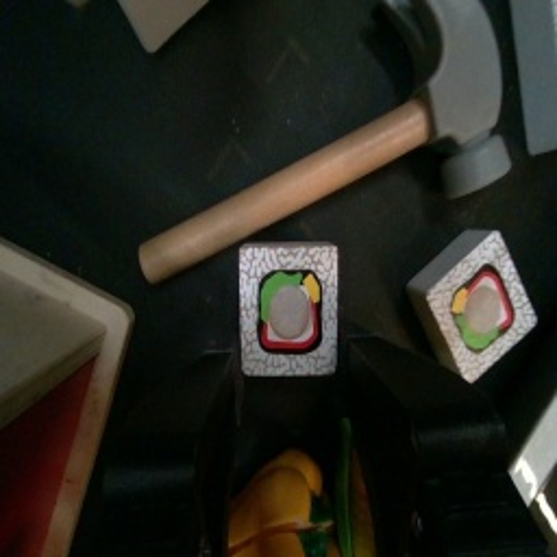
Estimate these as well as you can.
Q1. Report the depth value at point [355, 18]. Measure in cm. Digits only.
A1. 15.0

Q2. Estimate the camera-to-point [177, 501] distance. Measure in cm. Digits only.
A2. 6.9

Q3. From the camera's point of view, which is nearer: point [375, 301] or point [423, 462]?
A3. point [423, 462]

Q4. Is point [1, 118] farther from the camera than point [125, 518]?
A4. Yes.

